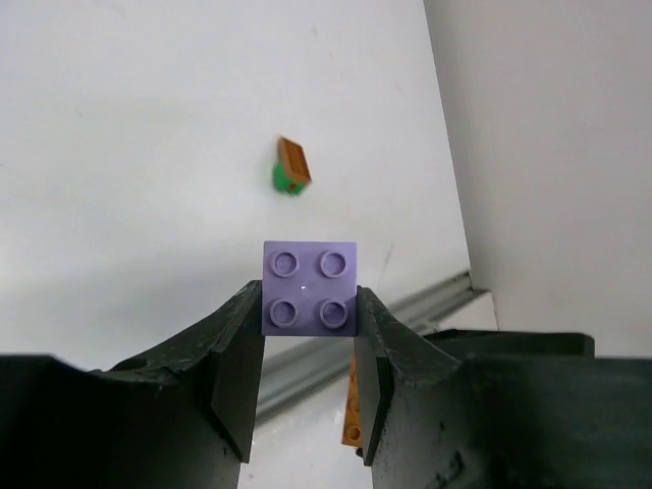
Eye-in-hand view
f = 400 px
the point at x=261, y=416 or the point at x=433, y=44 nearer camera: point at x=261, y=416
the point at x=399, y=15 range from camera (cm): 67.1
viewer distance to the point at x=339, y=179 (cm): 55.5
